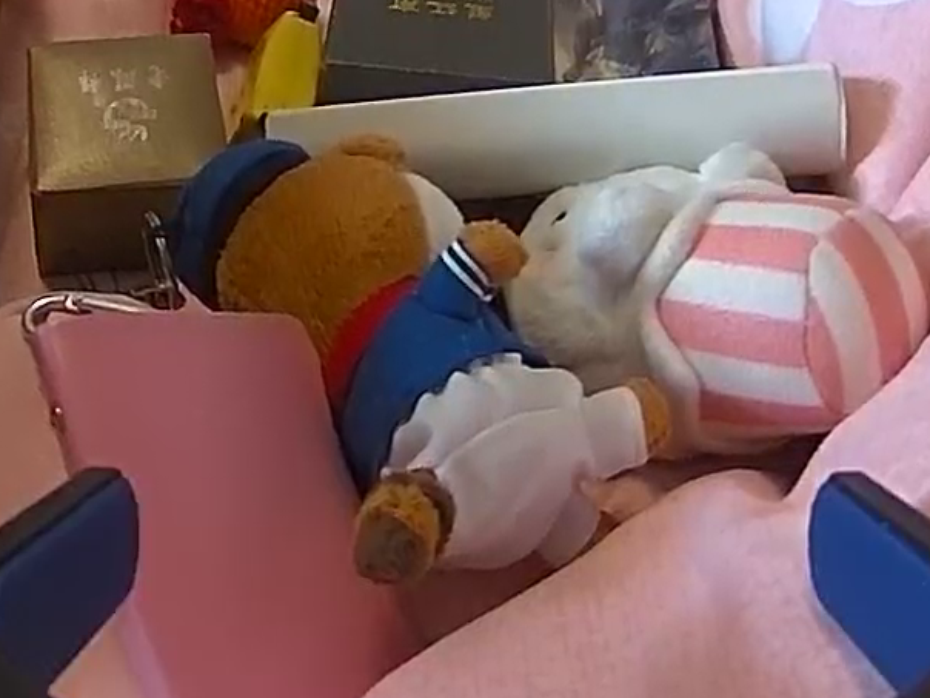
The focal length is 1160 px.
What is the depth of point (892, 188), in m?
0.292
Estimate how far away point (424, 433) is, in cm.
23.4
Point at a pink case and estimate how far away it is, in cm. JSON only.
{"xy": [222, 450], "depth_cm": 21.6}
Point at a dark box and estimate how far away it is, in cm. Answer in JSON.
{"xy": [442, 20], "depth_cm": 38.0}
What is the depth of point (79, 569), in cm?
10.9
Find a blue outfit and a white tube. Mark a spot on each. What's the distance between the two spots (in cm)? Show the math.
Blue outfit: at (427, 373), depth ≈ 24.4 cm
White tube: at (576, 120), depth ≈ 30.7 cm
Gap in the image plane ≈ 6.9 cm
Depth gap = 30.7 - 24.4 = 6.3 cm
Distance = √(gap in the image plane² + depth gap²) = √(6.9² + 6.3²) = 9.3 cm
